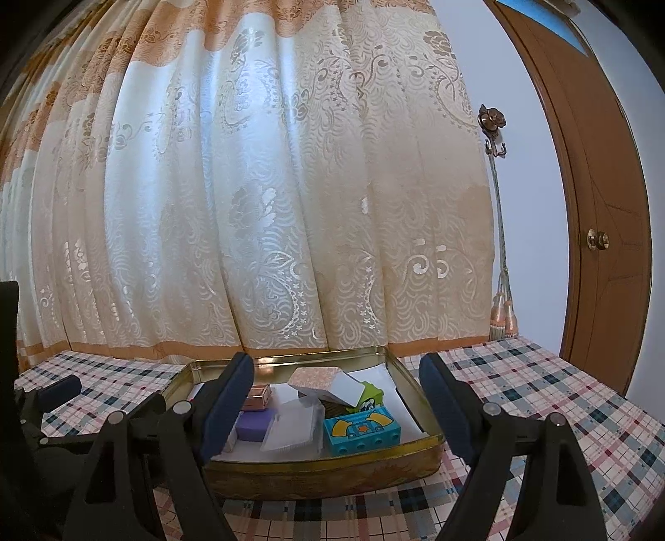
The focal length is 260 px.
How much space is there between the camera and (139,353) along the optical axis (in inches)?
16.09

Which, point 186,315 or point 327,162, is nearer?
point 327,162

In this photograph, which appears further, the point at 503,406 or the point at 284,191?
the point at 284,191

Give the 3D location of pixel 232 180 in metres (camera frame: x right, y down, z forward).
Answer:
(-0.162, -0.167, 0.354)

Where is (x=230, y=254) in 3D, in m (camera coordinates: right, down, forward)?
(-0.170, -0.053, 0.386)

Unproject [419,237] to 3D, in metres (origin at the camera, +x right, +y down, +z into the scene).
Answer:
(0.127, -0.074, 0.363)

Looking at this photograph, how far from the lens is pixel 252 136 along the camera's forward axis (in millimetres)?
331

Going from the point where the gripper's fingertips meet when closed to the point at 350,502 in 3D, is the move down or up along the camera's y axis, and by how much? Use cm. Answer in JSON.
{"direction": "down", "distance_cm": 13.6}

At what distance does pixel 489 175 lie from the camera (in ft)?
1.356

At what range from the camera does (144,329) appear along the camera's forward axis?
1.314 feet

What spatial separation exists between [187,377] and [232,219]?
248 mm

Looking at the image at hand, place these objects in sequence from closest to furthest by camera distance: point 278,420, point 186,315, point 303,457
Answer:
point 303,457
point 278,420
point 186,315

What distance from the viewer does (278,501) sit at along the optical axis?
150mm

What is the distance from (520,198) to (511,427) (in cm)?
51.9

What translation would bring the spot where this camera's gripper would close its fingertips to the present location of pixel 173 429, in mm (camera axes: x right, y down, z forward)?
(-50, 6, -73)

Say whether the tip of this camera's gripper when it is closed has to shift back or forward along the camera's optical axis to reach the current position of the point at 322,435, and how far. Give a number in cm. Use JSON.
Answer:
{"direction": "forward", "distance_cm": 7.1}

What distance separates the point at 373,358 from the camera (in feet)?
1.166

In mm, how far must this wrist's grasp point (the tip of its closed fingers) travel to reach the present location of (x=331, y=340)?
293

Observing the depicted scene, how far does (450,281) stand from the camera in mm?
385

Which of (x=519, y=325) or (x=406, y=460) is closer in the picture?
(x=406, y=460)

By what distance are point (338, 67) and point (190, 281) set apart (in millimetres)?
437

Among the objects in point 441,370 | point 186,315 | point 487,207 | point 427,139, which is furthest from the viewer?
point 186,315

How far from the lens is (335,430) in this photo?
0.662 feet

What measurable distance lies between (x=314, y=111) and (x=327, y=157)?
100mm

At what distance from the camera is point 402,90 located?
0.304 metres

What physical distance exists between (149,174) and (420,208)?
0.518 metres

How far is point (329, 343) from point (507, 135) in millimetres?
569
